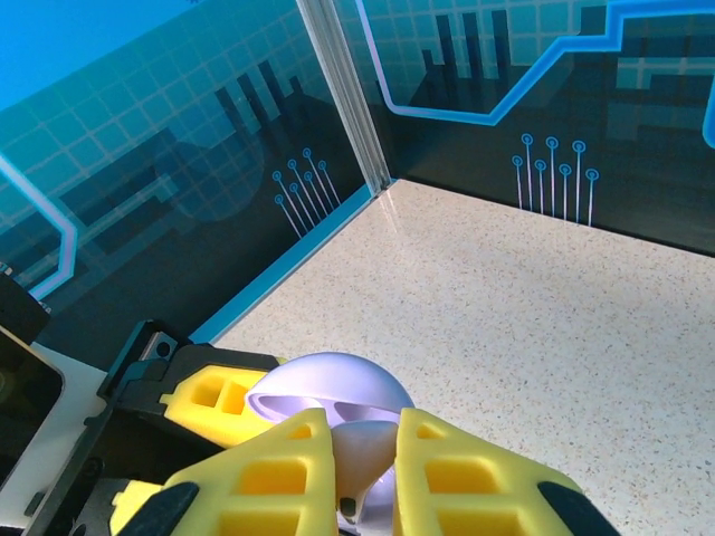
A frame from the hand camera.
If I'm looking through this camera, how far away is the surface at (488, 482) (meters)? 0.069 m
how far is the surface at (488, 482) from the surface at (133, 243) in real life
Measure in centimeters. 69.0 cm
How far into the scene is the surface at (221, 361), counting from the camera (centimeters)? 14.4 cm
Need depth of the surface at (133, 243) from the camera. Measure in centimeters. 65.3 cm
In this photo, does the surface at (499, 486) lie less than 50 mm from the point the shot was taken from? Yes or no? No
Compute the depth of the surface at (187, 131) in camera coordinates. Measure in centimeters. 65.3 cm
